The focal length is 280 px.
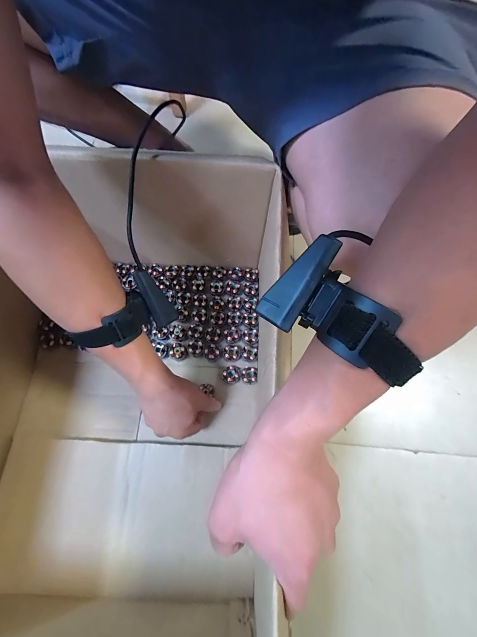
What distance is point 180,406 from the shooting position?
0.345 meters

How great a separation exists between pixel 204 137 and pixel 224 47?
39.1 cm

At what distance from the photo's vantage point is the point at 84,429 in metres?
0.443

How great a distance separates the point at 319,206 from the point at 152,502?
0.456m

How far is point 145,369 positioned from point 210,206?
0.880ft

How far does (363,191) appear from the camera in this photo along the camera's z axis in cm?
22.4

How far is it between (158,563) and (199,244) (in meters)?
0.496

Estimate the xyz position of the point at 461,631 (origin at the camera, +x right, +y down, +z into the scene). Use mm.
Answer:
(333, 466, 412)

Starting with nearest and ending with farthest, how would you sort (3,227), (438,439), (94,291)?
(3,227) < (94,291) < (438,439)

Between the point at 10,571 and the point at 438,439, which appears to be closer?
the point at 10,571

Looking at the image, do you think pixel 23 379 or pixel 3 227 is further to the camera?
pixel 23 379

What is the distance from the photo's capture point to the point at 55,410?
0.459 m

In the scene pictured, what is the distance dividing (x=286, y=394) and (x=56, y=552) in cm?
43.7

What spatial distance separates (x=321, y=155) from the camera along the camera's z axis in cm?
24.8

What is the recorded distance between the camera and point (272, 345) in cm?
51.5

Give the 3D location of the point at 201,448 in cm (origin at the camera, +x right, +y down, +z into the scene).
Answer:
(-5.8, 20.2, 43.0)

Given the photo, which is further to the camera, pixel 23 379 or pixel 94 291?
pixel 23 379

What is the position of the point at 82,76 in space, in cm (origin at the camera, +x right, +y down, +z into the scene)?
(-20.3, -31.5, 36.0)

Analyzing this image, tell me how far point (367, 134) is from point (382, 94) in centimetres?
3.5

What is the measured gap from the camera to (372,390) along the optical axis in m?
0.159

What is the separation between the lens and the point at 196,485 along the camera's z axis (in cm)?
42.0

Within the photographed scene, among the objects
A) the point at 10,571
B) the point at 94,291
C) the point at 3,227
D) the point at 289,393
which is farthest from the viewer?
the point at 10,571

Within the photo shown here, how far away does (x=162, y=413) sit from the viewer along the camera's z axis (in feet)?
1.139
